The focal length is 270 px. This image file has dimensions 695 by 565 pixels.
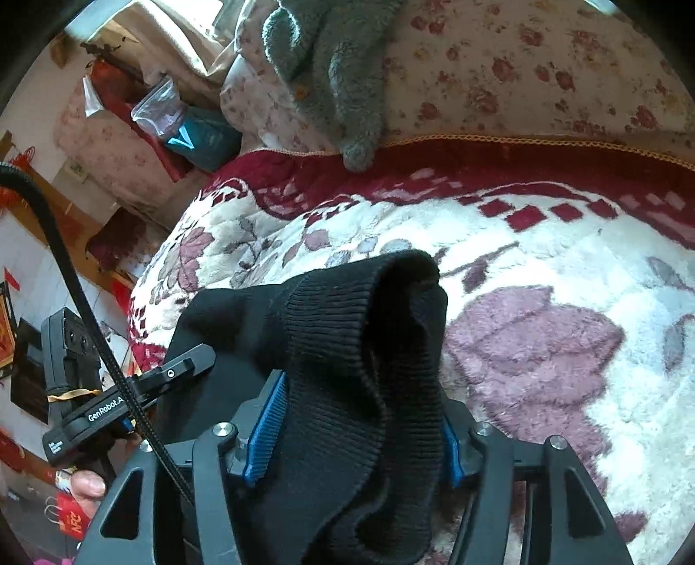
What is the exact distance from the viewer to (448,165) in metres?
0.243

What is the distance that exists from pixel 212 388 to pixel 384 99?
37.8 cm

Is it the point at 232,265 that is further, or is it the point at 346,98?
the point at 232,265

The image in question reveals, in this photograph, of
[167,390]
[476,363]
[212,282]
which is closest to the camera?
[476,363]

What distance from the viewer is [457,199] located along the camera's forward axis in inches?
7.93

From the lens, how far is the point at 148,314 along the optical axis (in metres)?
0.393

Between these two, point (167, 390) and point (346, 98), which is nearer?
point (167, 390)

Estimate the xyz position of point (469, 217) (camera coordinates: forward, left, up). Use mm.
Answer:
(179, -90, 68)

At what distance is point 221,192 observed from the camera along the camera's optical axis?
450 millimetres

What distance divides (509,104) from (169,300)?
0.558m

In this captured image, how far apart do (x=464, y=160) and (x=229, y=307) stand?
26.6cm

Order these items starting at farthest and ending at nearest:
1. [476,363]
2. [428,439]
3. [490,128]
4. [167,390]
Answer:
[490,128], [167,390], [476,363], [428,439]

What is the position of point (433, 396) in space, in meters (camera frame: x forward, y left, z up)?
(0.085, -0.029, -0.030)

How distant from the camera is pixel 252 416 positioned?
3.22 inches

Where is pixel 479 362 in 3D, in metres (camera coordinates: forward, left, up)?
(0.115, -0.062, -0.026)

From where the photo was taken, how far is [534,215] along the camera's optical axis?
144mm

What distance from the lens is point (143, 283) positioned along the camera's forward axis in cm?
49.2

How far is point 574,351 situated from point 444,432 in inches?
2.86

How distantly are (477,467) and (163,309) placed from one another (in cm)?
48.9

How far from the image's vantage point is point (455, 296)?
0.145 m

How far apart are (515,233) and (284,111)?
493 mm

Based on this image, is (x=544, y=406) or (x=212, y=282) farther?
(x=212, y=282)

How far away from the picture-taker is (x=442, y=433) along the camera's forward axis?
0.262 feet
